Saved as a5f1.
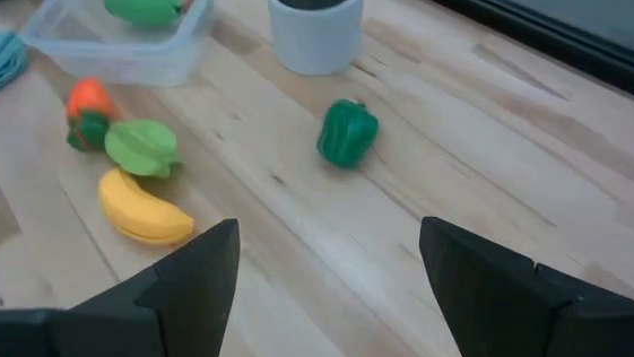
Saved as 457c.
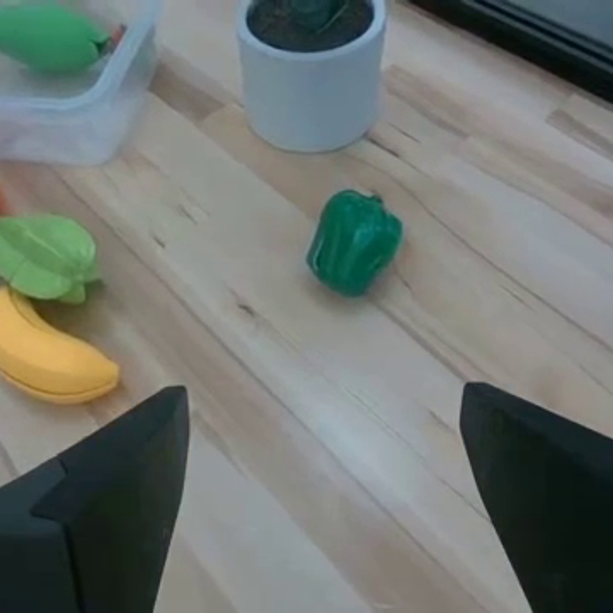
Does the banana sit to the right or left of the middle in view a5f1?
left
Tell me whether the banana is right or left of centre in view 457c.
left
